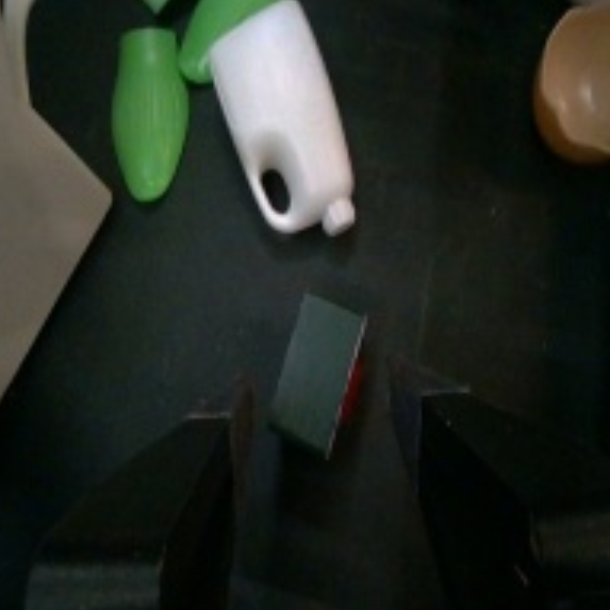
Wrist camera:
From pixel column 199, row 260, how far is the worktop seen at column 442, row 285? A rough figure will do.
10 cm

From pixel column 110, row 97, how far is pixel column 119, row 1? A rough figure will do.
4 cm

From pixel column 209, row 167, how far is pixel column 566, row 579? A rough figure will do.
18 cm

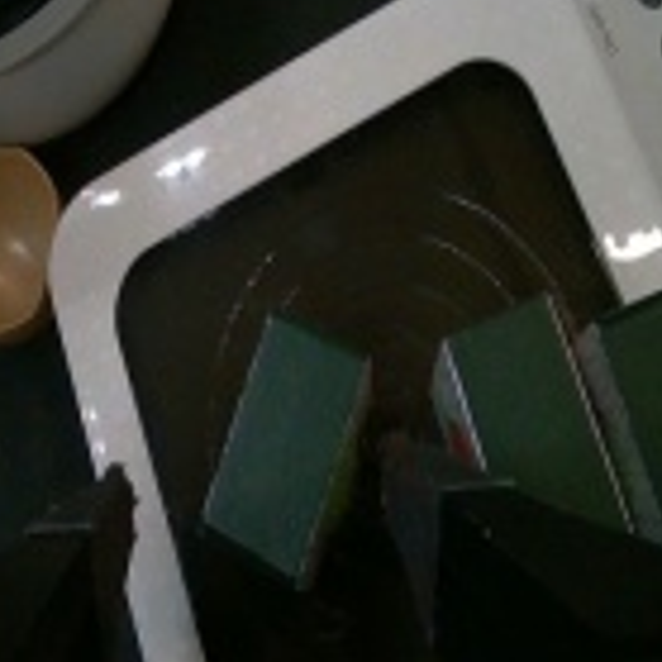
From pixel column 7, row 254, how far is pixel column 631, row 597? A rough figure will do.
19 cm

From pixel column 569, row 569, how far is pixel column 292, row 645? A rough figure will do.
10 cm

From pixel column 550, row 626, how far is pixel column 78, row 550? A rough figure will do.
6 cm

